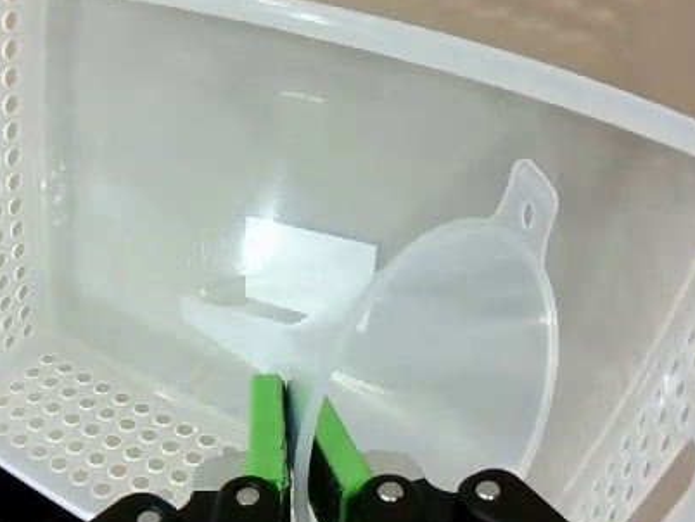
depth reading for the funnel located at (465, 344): 19 cm.
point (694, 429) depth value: 15 cm.
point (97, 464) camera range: 25 cm.
